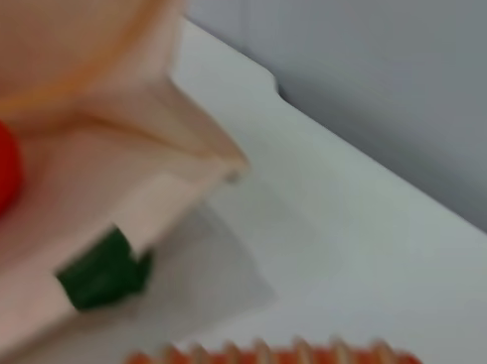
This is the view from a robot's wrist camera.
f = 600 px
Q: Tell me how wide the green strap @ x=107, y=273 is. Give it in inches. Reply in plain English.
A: Side to side, the width of the green strap @ x=107, y=273 is about 1.5 in.
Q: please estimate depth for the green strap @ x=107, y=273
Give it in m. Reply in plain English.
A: From the lens, the green strap @ x=107, y=273 is about 0.316 m away.
